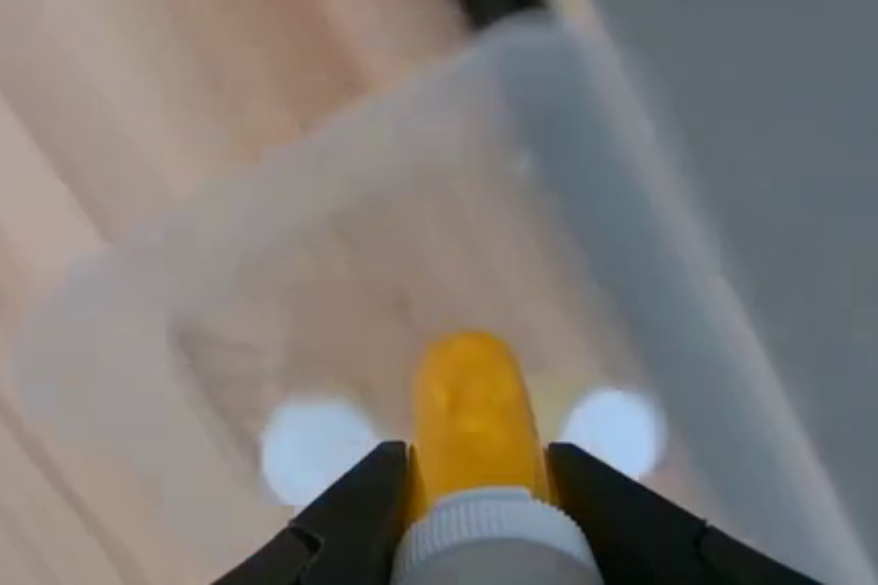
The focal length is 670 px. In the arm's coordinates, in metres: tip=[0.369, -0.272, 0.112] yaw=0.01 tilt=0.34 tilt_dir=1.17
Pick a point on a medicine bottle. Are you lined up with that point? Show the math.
Medicine bottle: at (471, 414)
Where the gripper would land: (485, 464)
Offset right in the image ~ -0.002 m
Offset up in the image ~ 0.009 m
Image right, in the arm's axes = (cos(yaw), sin(yaw)) = (cos(0.01), sin(0.01)) = (1.000, 0.010)
Image up, in the arm's axes = (-sin(yaw), cos(yaw)) = (-0.010, 1.000)
Move = offset right * image right + offset up * image up = -0.002 * (1.000, 0.010) + 0.009 * (-0.010, 1.000) = (-0.002, 0.009) m
Target = tip + move = (0.369, -0.272) + (-0.002, 0.009) = (0.367, -0.263) m
Distance to move = sqrt((-0.002)**2 + 0.009**2) = 0.009 m
Lined up (within 0.02 m)? 0.009 < 0.02, so yes
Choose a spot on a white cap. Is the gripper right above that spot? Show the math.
White cap: at (492, 583)
Where the gripper would land: (485, 464)
Offset right in the image ~ -0.006 m
Offset up in the image ~ -0.007 m
Image right, in the arm's axes = (cos(yaw), sin(yaw)) = (cos(0.01), sin(0.01)) = (1.000, 0.010)
Image up, in the arm's axes = (-sin(yaw), cos(yaw)) = (-0.010, 1.000)
Move = offset right * image right + offset up * image up = -0.006 * (1.000, 0.010) + (-0.007) * (-0.010, 1.000) = (-0.006, -0.007) m
Target = tip + move = (0.369, -0.272) + (-0.006, -0.007) = (0.363, -0.279) m
Distance to move = sqrt((-0.006)**2 + (-0.007)**2) = 0.009 m
Lined up (within 0.02 m)? 0.009 < 0.02, so yes
